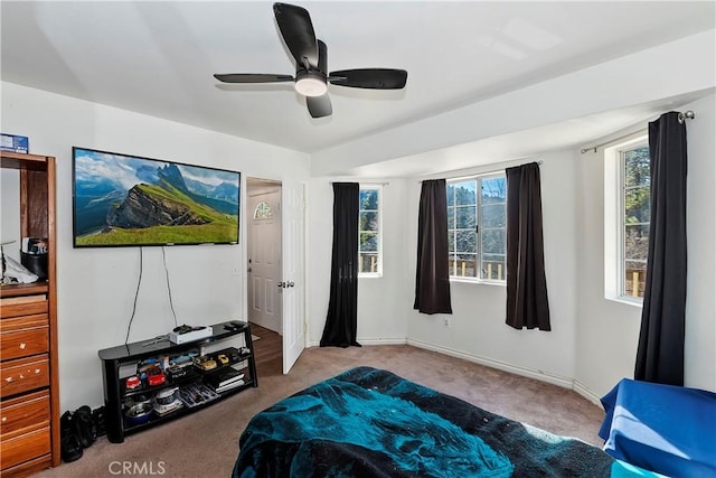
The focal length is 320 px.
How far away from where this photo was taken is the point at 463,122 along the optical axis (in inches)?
107

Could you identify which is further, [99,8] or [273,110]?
[273,110]

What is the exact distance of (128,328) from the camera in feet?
9.00

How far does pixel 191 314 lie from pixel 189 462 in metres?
1.39

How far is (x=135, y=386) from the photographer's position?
245cm

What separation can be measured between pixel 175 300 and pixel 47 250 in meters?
1.09

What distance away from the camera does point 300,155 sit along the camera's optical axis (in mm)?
4105

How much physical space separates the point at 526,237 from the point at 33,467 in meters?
4.19

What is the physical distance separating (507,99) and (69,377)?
401cm

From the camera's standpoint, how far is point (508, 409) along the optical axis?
2.74 metres

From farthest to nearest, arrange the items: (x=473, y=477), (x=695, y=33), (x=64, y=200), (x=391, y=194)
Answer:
(x=391, y=194), (x=64, y=200), (x=695, y=33), (x=473, y=477)

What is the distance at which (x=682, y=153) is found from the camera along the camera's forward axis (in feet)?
6.48

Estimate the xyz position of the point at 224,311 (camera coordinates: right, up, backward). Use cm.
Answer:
(-141, -77, -337)

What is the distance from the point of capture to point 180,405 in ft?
8.66

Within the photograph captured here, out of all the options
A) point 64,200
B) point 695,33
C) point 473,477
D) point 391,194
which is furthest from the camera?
point 391,194

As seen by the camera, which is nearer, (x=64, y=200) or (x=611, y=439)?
(x=611, y=439)

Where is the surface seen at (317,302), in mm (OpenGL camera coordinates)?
(-548, -856, -4281)

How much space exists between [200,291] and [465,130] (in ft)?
9.59

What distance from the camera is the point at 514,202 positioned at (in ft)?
11.1

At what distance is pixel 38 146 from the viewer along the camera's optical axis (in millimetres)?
2342

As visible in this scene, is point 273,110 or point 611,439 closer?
point 611,439

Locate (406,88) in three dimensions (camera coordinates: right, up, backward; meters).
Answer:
(0.36, 1.12, -2.38)

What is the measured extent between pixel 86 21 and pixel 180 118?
1.32 m
